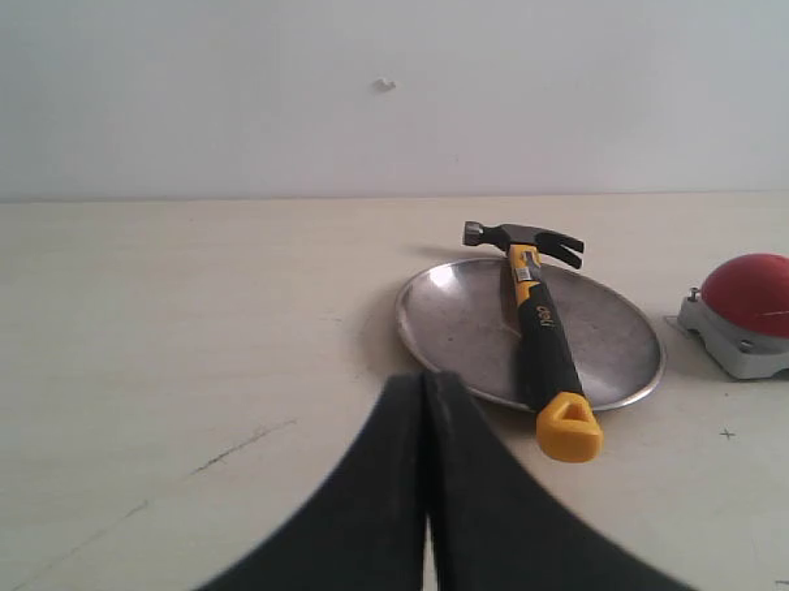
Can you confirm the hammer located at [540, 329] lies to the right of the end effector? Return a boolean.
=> true
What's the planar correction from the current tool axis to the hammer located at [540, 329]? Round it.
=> 0.08 m to the right, 0.13 m down
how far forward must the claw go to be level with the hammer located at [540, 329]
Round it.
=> about 0.28 m
